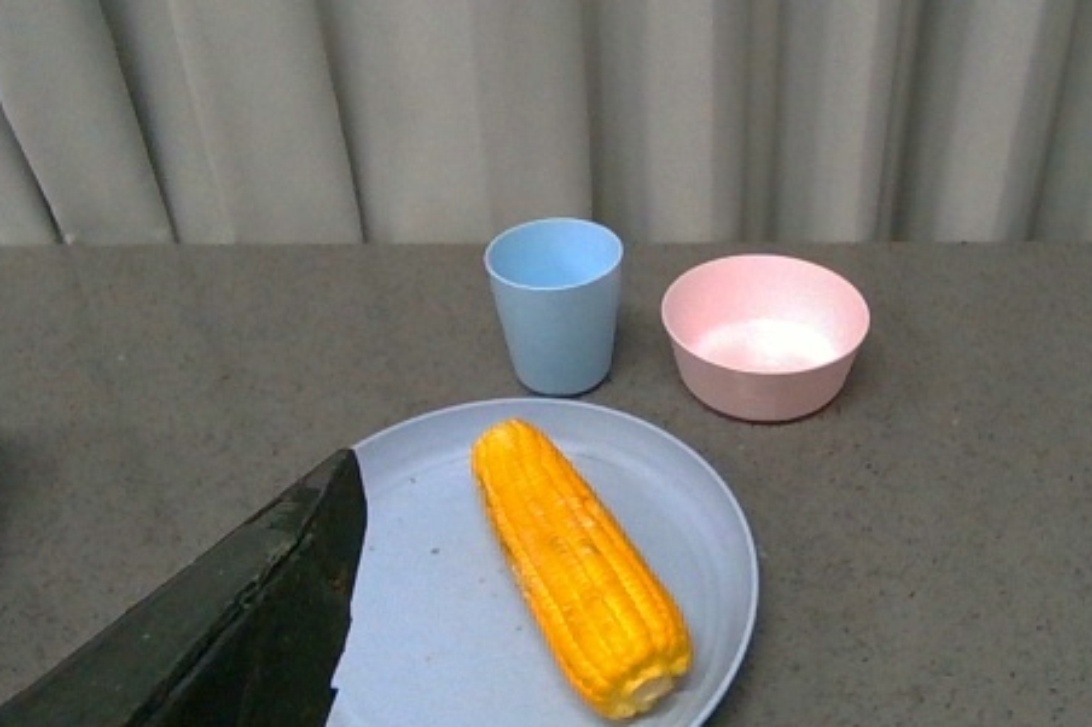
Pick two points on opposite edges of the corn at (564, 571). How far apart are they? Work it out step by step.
Physical size ≈ 4.8 cm
Endpoints: (526, 598), (624, 532)
Size in the image = √((624 − 526)² + (598 − 532)²) = 118 px
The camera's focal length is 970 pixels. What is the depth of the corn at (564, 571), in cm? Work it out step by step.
Distance = focal length × physical size / size in the image = 970 × 4.8 / 118 = 39.5 cm
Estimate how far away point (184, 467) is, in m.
0.515
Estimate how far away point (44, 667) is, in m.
0.408
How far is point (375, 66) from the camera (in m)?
0.664
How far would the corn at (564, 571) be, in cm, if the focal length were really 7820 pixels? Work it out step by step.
Distance = focal length × physical size / size in the image = 7820 × 4.8 / 118 = 318.1 cm
